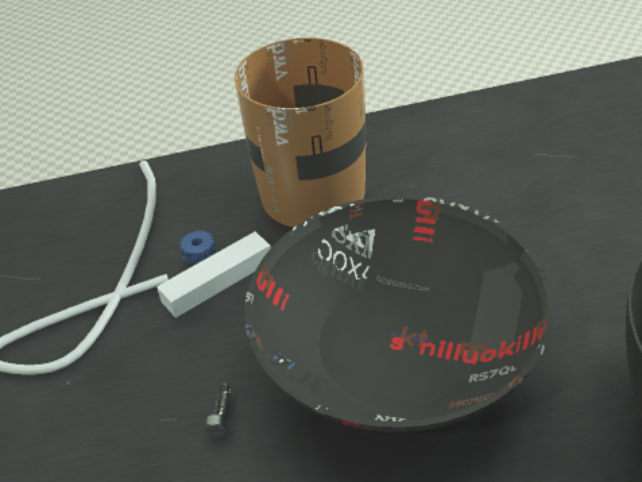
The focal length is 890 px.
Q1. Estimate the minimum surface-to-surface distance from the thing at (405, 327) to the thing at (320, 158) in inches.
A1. 1 inch

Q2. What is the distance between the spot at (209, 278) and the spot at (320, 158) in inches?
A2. 4 inches

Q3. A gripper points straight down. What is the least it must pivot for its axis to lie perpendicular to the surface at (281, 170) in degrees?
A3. 87 degrees

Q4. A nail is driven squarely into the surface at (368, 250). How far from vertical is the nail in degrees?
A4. 40 degrees

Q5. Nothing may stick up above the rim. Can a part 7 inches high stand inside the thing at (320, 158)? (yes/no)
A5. no

